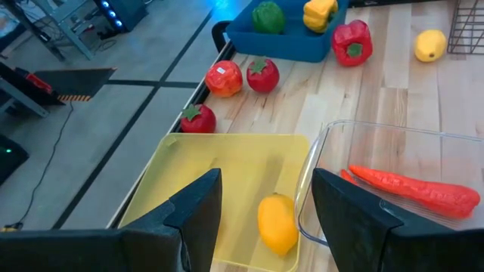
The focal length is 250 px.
Right now, the orange fruit is 21.8 centimetres from the gripper tips.
